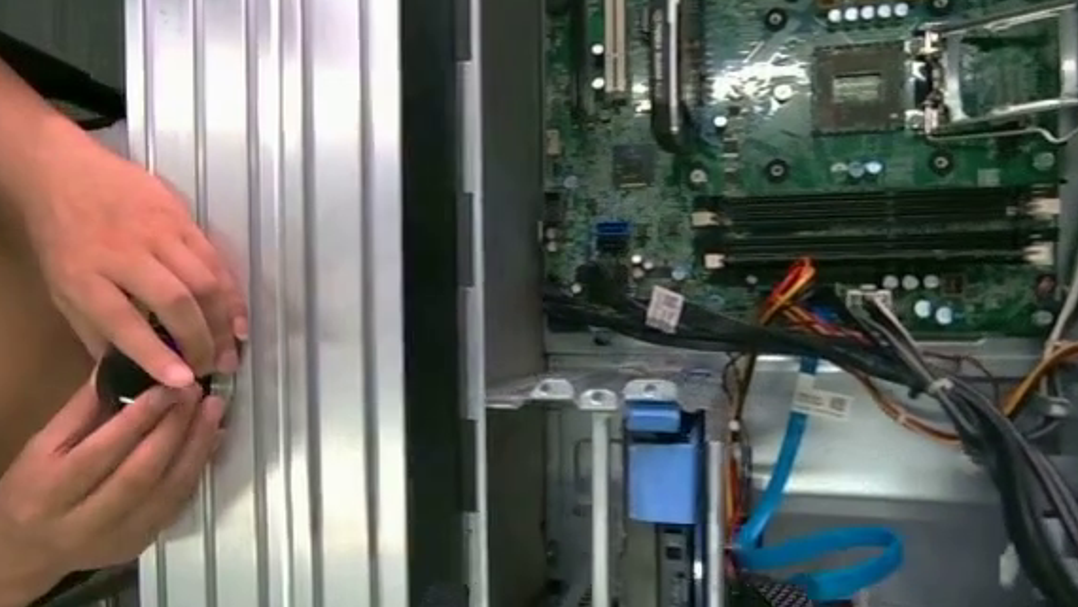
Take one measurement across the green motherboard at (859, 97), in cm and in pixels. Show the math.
Physical size ≈ 23.6 cm
Edges: (545, 97), (1041, 97)
Apparent size = 1041 − 545 = 496 px
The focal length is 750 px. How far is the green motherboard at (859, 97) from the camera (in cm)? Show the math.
Depth = focal length × physical size / apparent size = 750 × 23.6 / 496 = 35.7 cm
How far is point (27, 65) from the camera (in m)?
0.767
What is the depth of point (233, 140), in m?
0.474
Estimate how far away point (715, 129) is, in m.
0.377
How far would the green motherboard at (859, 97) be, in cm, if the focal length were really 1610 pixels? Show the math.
Depth = focal length × physical size / apparent size = 1610 × 23.6 / 496 = 76.6 cm
